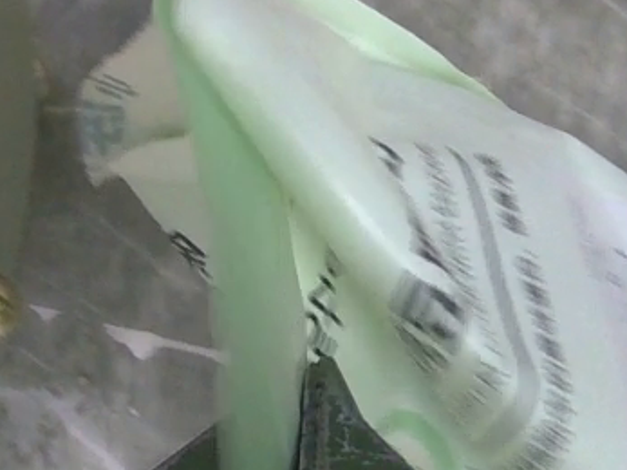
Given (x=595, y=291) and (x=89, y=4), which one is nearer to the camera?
(x=595, y=291)

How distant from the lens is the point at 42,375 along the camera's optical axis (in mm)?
299

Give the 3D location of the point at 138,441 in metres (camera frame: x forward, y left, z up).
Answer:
(0.296, 0.067, -0.079)

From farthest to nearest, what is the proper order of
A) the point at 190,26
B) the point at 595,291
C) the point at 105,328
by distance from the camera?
the point at 105,328, the point at 595,291, the point at 190,26

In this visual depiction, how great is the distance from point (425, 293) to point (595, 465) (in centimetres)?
4.8

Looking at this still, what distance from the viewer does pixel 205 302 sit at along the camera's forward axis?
0.983 feet

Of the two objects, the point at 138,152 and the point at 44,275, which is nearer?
the point at 138,152

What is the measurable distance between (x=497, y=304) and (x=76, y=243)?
20.8 centimetres

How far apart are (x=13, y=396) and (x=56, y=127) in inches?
4.11

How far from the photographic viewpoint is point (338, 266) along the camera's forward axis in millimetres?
126

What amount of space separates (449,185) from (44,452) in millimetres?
219

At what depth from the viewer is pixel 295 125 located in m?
0.116

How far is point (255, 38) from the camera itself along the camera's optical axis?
0.379ft

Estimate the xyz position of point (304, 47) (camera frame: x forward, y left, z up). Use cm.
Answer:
(12.8, 0.1, 3.0)

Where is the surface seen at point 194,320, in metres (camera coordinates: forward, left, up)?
(0.299, 0.045, -0.033)

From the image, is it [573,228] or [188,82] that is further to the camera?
[573,228]

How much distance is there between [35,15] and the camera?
30.8 cm

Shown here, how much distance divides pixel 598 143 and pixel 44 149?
0.699 ft

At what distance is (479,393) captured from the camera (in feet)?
0.415

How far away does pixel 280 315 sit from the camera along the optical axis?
11.8cm

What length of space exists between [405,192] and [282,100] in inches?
1.33

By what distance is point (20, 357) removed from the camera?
300 millimetres

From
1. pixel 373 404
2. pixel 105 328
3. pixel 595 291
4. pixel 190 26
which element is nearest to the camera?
pixel 190 26
